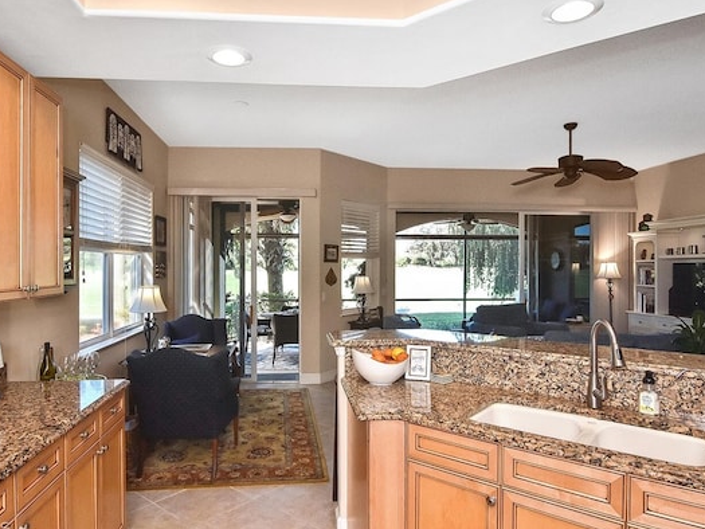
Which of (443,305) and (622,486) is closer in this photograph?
(622,486)

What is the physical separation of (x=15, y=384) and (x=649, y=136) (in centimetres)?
614

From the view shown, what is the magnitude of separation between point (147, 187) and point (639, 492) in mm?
4688

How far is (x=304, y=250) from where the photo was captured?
5786mm

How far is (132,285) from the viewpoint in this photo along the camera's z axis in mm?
4489

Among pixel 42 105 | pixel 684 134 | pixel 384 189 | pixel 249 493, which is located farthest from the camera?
pixel 384 189

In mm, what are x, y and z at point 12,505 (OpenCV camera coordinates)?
(-1055, 748, 1465)

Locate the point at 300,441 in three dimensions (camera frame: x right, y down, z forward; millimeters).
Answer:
(-430, 1442, 3876)

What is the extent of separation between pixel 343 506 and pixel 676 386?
1671mm

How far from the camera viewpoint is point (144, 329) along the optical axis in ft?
13.8

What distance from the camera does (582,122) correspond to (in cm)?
476

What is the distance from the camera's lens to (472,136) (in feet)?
17.3

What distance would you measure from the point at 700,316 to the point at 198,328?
4.64m

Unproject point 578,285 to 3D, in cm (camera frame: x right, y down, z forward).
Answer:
(367, 34, 774)

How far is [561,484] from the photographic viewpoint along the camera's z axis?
1468mm

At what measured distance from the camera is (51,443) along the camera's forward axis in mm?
1677

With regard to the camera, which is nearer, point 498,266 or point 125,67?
point 125,67

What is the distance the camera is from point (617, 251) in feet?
24.3

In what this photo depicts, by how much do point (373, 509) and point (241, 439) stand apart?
7.49 feet

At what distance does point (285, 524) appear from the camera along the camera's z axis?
8.83 ft

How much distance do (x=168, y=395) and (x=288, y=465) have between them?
3.27 feet

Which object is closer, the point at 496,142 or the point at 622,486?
the point at 622,486

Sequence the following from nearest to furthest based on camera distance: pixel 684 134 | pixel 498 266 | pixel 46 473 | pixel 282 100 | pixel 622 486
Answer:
pixel 622 486 → pixel 46 473 → pixel 282 100 → pixel 684 134 → pixel 498 266
